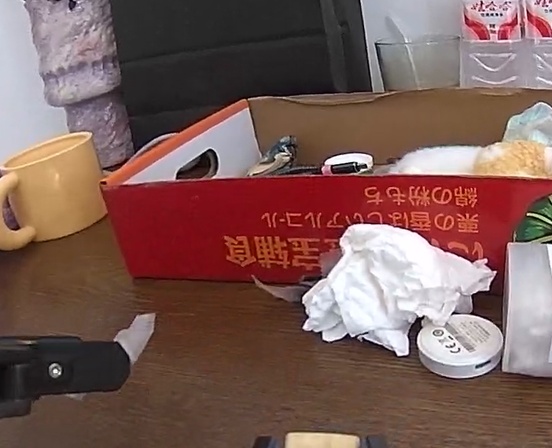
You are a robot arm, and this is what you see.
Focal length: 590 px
1. Where along the depth axis is pixel <130, 152>, counting from the camera?
Approximately 73.0 cm.
2. Where along the depth axis is pixel <495, 32>, counting from the camera?
Approximately 51.1 cm.
3. Where along the depth axis is pixel <412, 288>, counting from the camera?
Approximately 26.8 cm.
